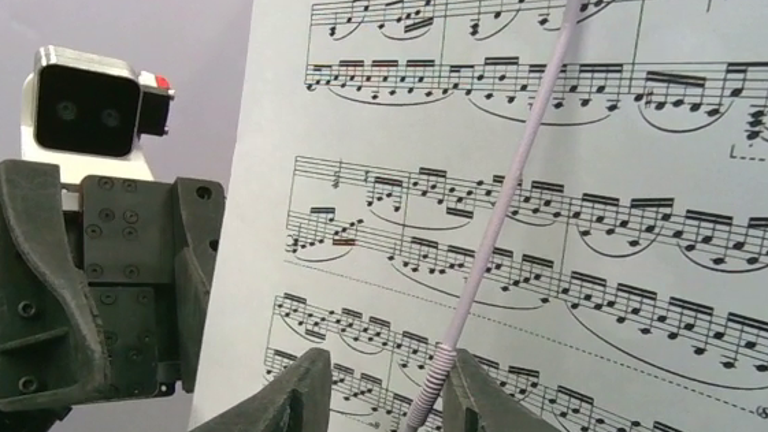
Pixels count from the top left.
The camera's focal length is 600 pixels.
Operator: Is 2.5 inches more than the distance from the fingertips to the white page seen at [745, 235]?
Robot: no
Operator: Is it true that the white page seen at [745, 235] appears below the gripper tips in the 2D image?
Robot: no
